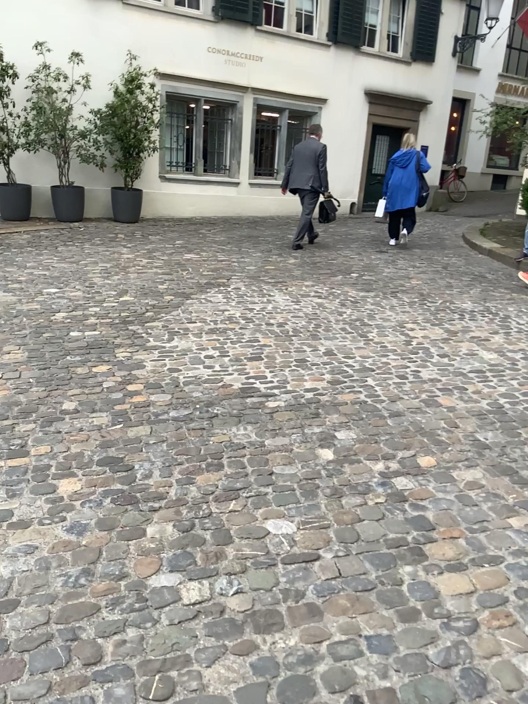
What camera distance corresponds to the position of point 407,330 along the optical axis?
4566 mm

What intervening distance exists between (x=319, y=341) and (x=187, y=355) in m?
1.00

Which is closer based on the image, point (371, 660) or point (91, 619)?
point (371, 660)

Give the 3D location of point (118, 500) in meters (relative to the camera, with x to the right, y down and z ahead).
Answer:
(-0.56, 0.61, 2.26)

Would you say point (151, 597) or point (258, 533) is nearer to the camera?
point (151, 597)

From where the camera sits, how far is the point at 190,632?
1659mm

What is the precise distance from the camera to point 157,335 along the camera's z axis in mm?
4246

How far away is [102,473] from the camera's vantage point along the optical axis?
2447 mm

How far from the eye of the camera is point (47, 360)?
370 centimetres

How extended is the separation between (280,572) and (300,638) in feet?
0.93

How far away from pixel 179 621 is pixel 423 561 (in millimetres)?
851

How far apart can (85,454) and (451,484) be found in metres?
1.60

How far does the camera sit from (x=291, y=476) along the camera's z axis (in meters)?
2.48

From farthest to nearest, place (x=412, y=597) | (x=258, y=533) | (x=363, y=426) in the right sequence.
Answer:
(x=363, y=426), (x=258, y=533), (x=412, y=597)

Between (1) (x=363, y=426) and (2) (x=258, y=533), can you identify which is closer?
(2) (x=258, y=533)

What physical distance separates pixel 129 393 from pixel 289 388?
0.91 m

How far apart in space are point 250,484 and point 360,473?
488 mm

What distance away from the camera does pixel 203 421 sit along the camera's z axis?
2.96 meters

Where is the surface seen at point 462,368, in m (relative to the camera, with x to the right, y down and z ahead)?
(1.29, 0.16, 3.77)

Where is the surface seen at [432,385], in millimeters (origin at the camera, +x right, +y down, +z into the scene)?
(1017, 245, 3492)

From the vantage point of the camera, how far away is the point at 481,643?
1655 millimetres

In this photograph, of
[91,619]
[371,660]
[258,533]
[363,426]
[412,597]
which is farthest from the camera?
[363,426]

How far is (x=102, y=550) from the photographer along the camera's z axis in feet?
6.50
